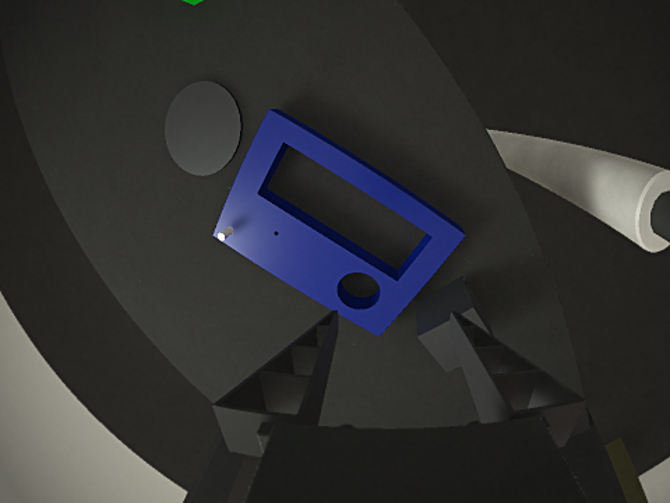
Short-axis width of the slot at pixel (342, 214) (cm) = 5
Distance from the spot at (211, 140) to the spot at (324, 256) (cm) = 15
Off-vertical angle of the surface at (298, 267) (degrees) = 90
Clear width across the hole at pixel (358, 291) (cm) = 4
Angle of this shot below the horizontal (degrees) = 63
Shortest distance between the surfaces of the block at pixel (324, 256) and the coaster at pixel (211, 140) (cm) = 2
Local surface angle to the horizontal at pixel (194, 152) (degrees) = 0
